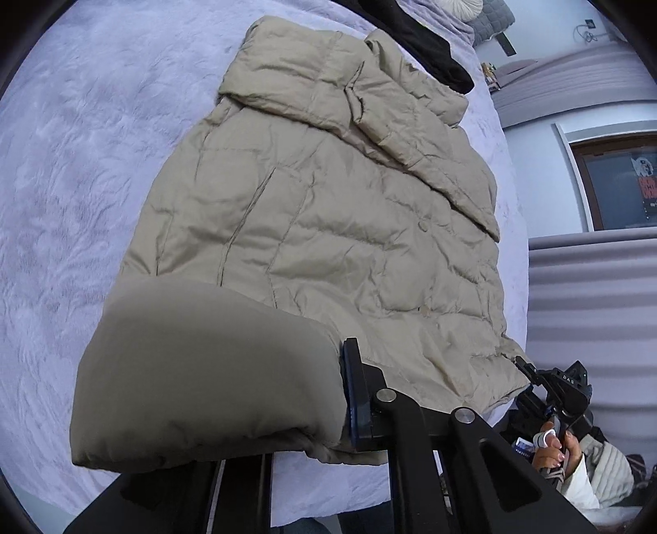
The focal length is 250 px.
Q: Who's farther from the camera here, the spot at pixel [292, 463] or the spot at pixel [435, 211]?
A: spot at pixel [435, 211]
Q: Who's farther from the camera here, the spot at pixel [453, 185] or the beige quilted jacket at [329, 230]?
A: spot at pixel [453, 185]
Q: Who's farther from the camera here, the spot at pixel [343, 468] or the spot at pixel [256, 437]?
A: spot at pixel [343, 468]
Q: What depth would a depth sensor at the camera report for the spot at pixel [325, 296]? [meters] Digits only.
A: 0.20
